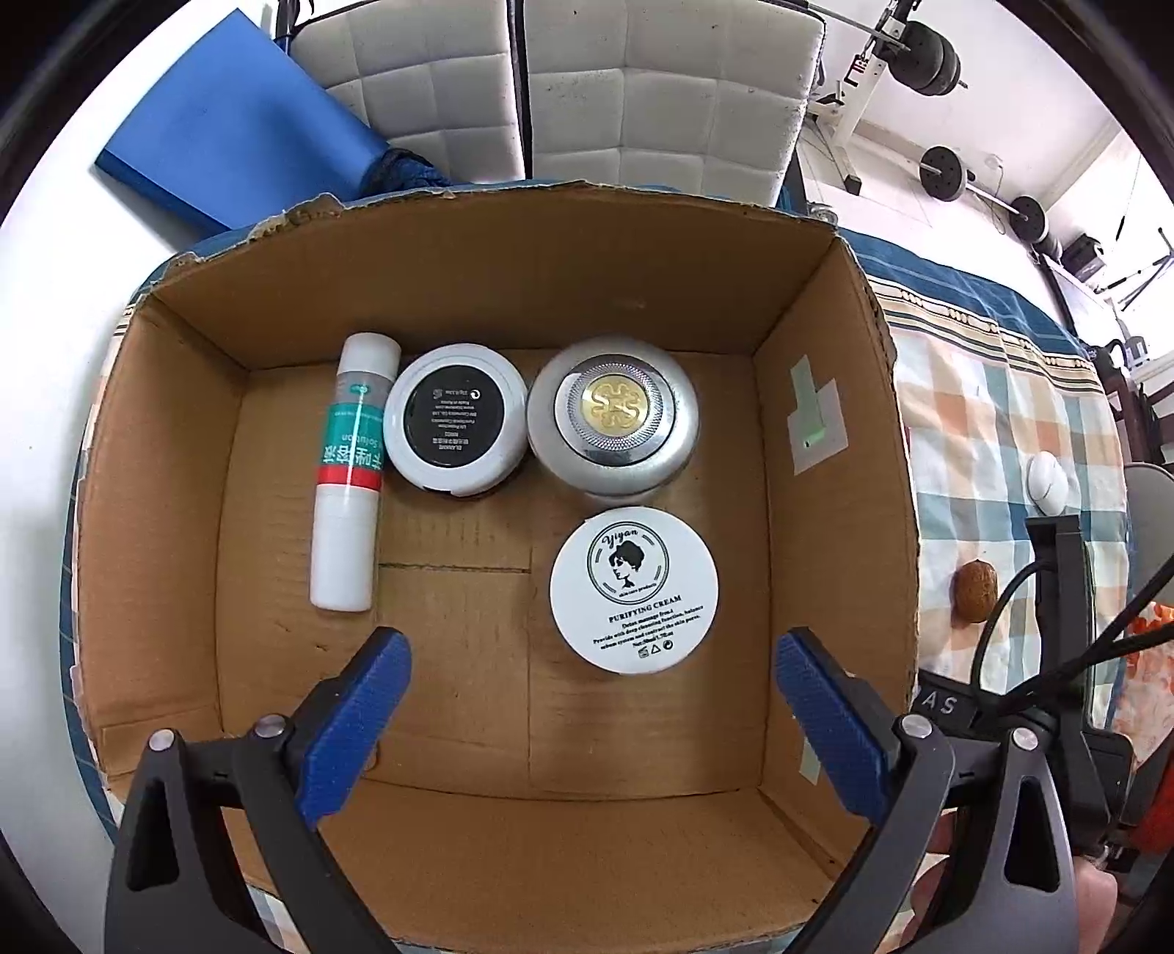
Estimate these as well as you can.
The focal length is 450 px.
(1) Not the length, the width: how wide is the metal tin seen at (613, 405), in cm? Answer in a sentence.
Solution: The real width of the metal tin seen at (613, 405) is roughly 6.8 centimeters.
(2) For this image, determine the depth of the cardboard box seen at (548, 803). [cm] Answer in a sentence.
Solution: From the lens, the cardboard box seen at (548, 803) is about 18.9 centimeters away.
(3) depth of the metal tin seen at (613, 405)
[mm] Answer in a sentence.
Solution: From the viewpoint of this photo, the metal tin seen at (613, 405) is 170 millimeters away.
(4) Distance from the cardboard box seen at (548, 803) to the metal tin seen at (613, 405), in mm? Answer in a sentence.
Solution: The estimated distance from the cardboard box seen at (548, 803) to the metal tin seen at (613, 405) is 192 millimeters.
